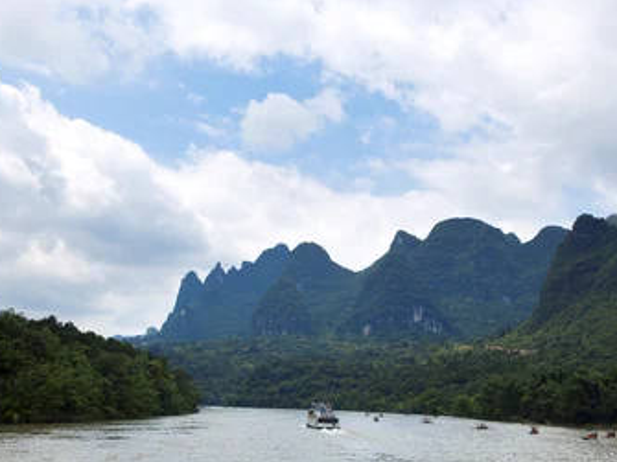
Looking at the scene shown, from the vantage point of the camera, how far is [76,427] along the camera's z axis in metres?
77.9

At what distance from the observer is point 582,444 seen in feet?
237

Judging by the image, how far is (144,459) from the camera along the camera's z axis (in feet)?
136

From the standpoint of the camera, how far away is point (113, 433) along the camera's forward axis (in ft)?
224

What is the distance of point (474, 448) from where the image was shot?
206 ft

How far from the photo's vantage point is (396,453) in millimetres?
53583

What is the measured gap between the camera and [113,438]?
59.5 meters

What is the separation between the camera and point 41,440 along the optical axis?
53.9 m
